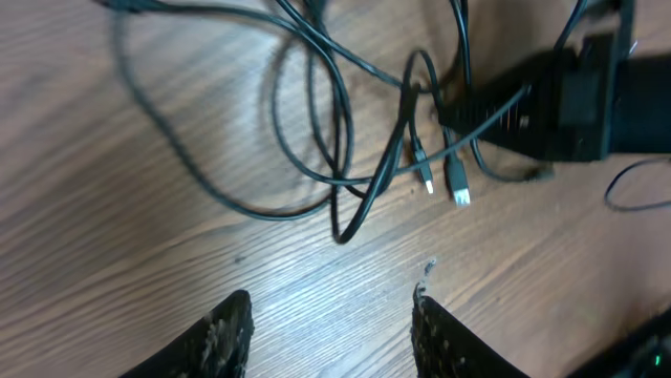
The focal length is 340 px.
The camera's distance to the point at (584,121) comes out to 0.17 m.
Of the two, the point at (177,124) and the point at (559,328), the farther is the point at (559,328).
The point at (417,287) lies at roughly 0.30 m from the camera.
The 3D distance between the point at (203,99) and the point at (584,121) comes to 0.22 m.
The point at (146,191) and the point at (417,287) are 0.23 m apart.
The distance from the camera to the point at (203,99) is 0.22 m.
The point at (146,191) has a depth from the camera of 0.22 m.
